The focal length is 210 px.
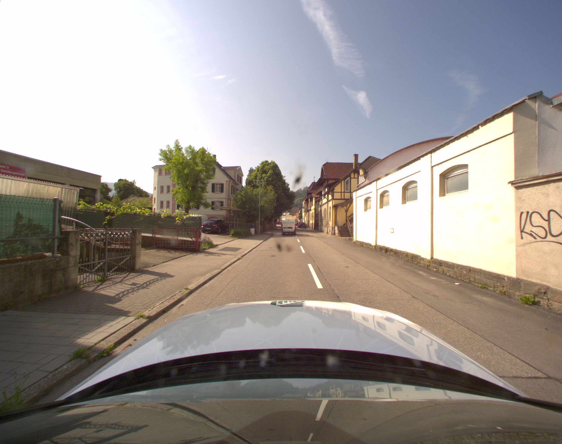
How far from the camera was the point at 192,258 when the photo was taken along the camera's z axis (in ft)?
27.2

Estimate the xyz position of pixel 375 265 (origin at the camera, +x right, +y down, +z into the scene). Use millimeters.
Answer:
(3368, 1623, 7789)

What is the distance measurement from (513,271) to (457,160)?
316cm

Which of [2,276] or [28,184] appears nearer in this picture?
[2,276]

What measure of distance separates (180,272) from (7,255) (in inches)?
124

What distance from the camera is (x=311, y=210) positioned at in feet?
186

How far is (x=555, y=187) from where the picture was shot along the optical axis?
3763 millimetres

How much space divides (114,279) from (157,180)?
41.3 meters

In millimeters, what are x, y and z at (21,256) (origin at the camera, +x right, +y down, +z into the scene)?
(-4502, 602, 3597)

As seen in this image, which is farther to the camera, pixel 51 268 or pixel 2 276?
pixel 51 268

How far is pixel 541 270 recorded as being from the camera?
13.1ft

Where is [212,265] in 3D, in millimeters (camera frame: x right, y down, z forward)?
(-2470, 1514, 7152)

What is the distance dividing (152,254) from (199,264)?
2760 millimetres

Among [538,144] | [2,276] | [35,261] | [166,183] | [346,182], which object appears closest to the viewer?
[2,276]

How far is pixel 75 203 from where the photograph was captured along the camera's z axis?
35.7 feet

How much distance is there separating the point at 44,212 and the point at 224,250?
697cm

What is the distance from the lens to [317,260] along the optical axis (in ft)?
27.8

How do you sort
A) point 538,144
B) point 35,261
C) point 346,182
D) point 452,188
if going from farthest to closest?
1. point 346,182
2. point 452,188
3. point 538,144
4. point 35,261

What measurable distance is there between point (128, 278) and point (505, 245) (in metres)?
8.78

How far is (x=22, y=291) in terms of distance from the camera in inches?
137

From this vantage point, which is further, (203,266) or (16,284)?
(203,266)

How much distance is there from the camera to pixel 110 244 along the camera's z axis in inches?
209

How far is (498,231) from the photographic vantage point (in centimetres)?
484
